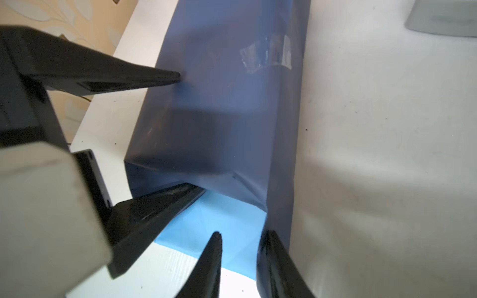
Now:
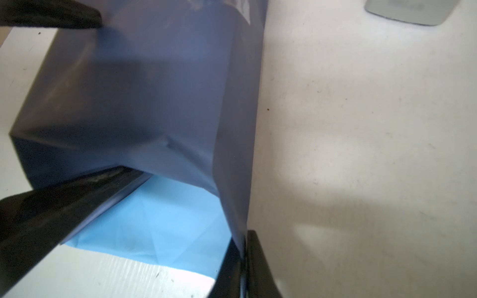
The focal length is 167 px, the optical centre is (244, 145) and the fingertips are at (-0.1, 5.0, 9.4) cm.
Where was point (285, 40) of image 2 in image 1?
[322, 64]
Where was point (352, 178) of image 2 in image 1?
[394, 196]
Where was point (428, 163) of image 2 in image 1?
out of view
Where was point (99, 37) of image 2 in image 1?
[179, 89]
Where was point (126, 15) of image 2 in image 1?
[197, 72]
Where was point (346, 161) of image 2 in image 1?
[387, 180]
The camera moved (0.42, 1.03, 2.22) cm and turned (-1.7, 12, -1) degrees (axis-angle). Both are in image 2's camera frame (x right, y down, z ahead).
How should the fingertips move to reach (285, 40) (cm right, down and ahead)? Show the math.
Same point in image 1: (322, 64)
Lens distortion: small
Without the rotation = (322, 64) rotated by (1.7, -12, 1) degrees = (285, 65)
Shift in y = 65 − 40 = 25 px
Pixels from centre = 65 − 145 = -80 px
Depth = (focal length × move down − pixels from centre × move ahead) / shift = (167 × 1.03 − (-80) × 2.22) / 25 = (172.01 − (-177.6)) / 25 = 349.61 / 25 = 14.0 cm
Right of the camera ≈ 3.5 cm
Down from the camera ≈ -8.2 cm
From the fingertips = (right, down, depth) − fingertips = (3.5, -8.2, 14.0) − (-0.1, 5.0, 9.4) = (3.6, -13.2, 4.6) cm
Between the fingers? no
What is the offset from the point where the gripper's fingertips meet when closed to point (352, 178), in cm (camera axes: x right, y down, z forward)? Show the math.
Same point in image 1: (394, 196)
Lens distortion: small
Without the rotation = (394, 196) rotated by (1.7, -12, 1) degrees = (339, 186)
Shift in x = 339 − 352 = -13 px
Pixels from centre = 339 − 244 = 95 px
Depth = (focal length × move right − pixels from centre × move ahead) / shift = (167 × 0.42 − 95 × 2.22) / (-13) = (70.14 − 210.9) / (-13) = -140.76 / (-13) = 10.8 cm
Right of the camera = (x − centre x) × depth / focal length = (352 − 244) × 10.8 / 167 = 7.0 cm
Down from the camera = (y − centre y) × depth / focal length = (178 − 145) × 10.8 / 167 = 2.1 cm
From the fingertips = (right, down, depth) − fingertips = (7.0, 2.1, 10.8) − (-0.1, 5.0, 9.4) = (7.1, -2.9, 1.4) cm
Between the fingers? no
